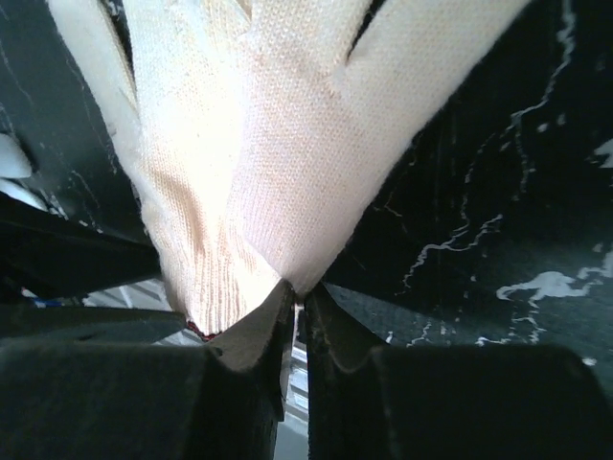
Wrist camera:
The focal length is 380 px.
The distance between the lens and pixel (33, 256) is 0.170 meters.
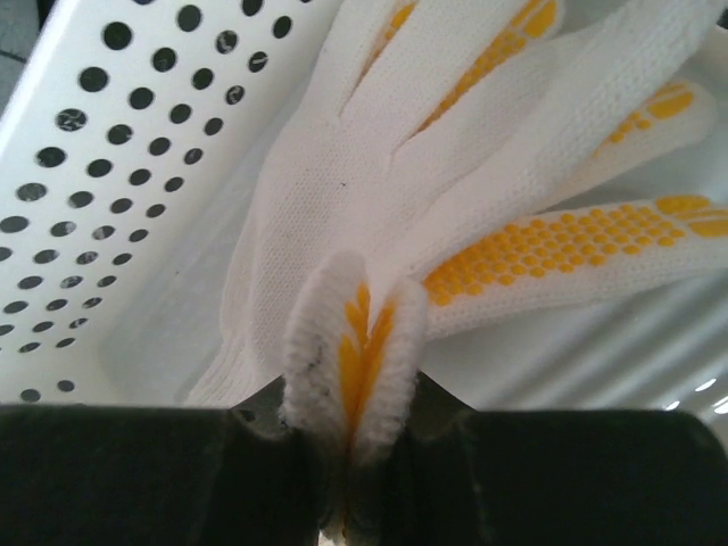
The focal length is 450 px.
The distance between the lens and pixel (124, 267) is 0.202 meters.
